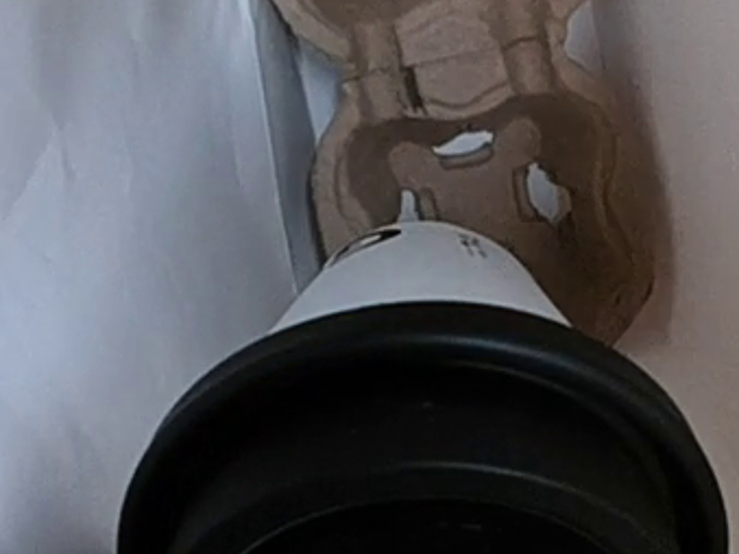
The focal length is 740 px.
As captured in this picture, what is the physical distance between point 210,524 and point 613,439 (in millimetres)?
48

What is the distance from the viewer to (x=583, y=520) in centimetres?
7.4

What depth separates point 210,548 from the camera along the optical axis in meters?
0.078

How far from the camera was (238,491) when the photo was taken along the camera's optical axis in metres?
0.079

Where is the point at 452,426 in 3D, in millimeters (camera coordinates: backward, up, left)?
(-79, -16, -9)

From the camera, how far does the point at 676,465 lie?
3.49 inches

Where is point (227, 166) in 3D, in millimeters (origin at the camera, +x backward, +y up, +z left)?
(-256, 38, 50)

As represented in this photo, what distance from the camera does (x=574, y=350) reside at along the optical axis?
8.6 centimetres

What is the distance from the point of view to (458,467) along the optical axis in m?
0.073

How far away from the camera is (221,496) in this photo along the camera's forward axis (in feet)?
0.265

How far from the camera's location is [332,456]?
0.077 meters

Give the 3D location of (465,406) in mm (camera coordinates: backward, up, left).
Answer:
(-81, -14, -11)

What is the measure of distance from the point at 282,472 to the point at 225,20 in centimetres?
20.1

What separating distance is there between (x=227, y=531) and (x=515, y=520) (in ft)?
0.102

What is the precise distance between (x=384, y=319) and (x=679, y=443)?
1.63 inches

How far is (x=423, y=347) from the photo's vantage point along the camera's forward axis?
85 millimetres
